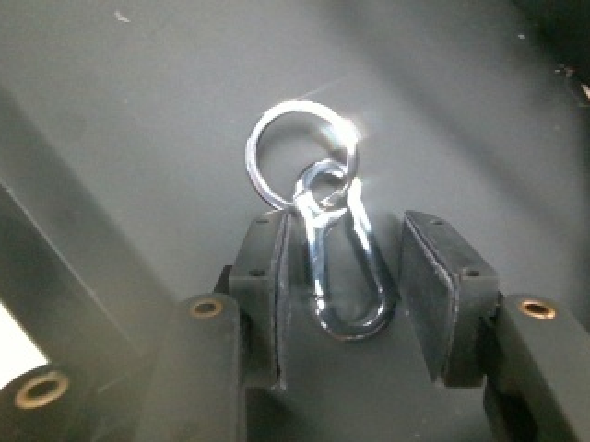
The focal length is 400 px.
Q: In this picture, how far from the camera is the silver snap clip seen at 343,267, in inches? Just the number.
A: 4.5
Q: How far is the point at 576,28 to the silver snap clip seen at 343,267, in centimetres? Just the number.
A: 9.3
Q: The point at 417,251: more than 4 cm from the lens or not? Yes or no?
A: Yes
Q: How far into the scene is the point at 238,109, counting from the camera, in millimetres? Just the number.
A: 117
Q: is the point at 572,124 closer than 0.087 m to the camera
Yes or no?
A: No
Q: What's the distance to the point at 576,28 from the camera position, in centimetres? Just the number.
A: 10.7
